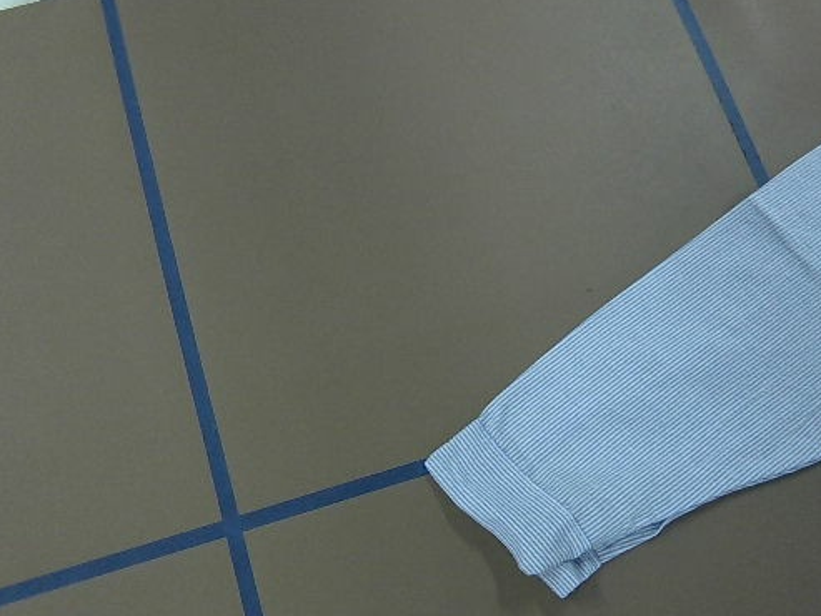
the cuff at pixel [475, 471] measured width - 39 millimetres
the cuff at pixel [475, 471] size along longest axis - 114 millimetres
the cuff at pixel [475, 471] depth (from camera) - 472 millimetres
